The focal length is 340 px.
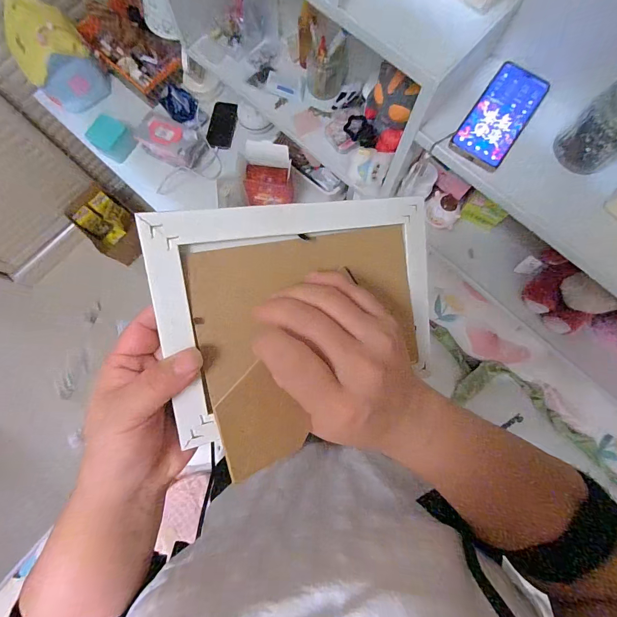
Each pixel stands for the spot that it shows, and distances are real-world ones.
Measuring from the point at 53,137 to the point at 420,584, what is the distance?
2206 mm

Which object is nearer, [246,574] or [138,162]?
[246,574]

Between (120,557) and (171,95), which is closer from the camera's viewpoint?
(120,557)

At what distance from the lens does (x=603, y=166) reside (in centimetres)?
47.9

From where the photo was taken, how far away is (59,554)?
198mm

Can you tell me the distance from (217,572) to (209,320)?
0.15 metres

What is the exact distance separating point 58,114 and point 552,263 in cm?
163.7

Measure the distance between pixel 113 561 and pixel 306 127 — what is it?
87.6 centimetres

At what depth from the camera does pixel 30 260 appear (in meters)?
1.95

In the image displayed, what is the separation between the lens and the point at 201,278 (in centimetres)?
19.7

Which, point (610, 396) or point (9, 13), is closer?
point (610, 396)

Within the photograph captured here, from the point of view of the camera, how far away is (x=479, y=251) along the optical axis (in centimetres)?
76.2

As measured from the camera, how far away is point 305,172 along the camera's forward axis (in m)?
1.04

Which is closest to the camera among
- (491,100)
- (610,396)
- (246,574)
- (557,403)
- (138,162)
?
(246,574)

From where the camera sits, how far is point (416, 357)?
0.840ft

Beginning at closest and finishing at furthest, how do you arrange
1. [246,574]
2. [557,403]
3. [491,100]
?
[246,574] → [491,100] → [557,403]

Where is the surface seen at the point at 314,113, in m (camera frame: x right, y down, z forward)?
(0.015, -0.462, 0.797)

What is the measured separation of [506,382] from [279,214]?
1.12 meters

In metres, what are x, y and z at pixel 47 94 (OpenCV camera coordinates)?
(-0.918, -0.752, 1.187)

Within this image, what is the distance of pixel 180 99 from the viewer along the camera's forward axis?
119.7 cm

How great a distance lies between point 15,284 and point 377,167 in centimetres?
230.9

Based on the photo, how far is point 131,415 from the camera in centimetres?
18.0

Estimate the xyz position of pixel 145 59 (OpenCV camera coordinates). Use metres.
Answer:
(-0.614, -0.941, 1.272)
